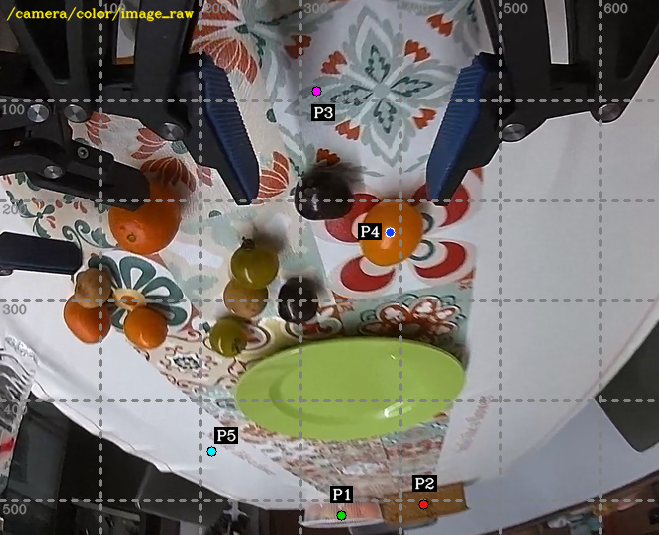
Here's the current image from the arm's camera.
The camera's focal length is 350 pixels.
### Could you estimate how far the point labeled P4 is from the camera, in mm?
170 millimeters.

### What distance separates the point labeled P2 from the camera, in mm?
827 millimeters.

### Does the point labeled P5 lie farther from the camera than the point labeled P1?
No.

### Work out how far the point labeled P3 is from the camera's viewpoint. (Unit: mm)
141 millimeters.

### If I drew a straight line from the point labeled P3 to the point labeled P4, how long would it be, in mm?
77 millimeters.

